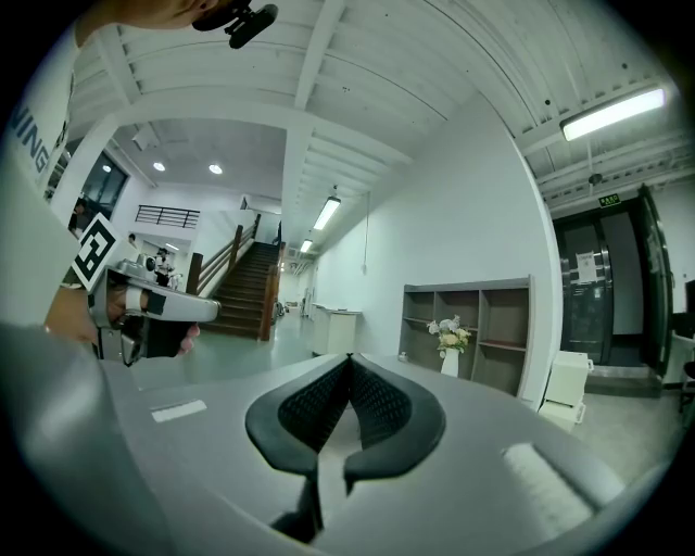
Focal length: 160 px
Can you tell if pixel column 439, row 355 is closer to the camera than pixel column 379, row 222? Yes.
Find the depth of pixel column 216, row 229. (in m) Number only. 2.9
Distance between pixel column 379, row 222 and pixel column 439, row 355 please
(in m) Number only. 1.6
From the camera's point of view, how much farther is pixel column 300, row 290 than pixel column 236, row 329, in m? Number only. 3.0
